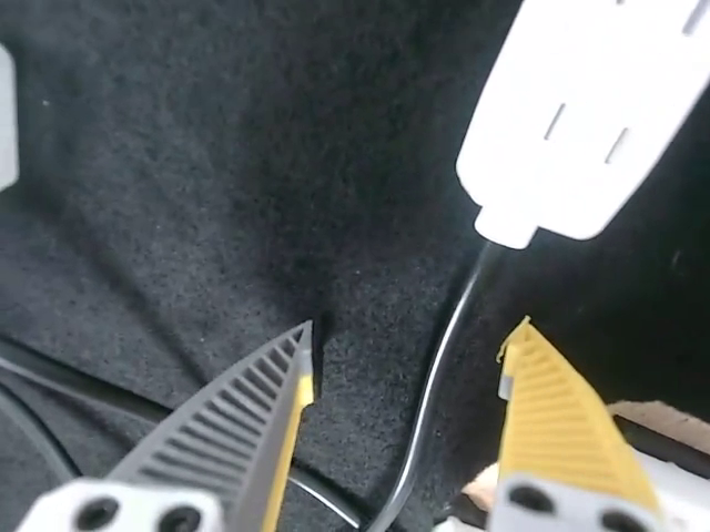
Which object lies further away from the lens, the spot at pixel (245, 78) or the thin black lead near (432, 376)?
The thin black lead near (432, 376)

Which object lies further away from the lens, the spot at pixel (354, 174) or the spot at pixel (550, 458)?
The spot at pixel (354, 174)

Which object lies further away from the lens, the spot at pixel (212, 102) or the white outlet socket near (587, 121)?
The spot at pixel (212, 102)

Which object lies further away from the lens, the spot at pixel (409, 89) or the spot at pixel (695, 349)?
The spot at pixel (695, 349)

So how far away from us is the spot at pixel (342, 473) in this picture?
Roughly 5.9 inches

